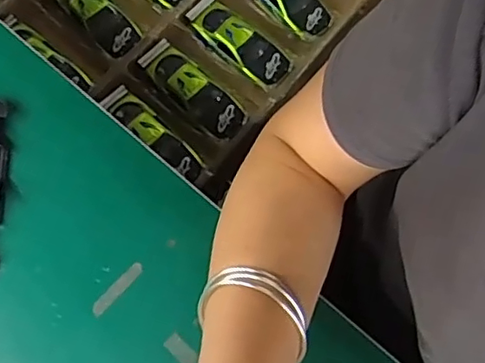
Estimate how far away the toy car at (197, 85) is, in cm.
60.8
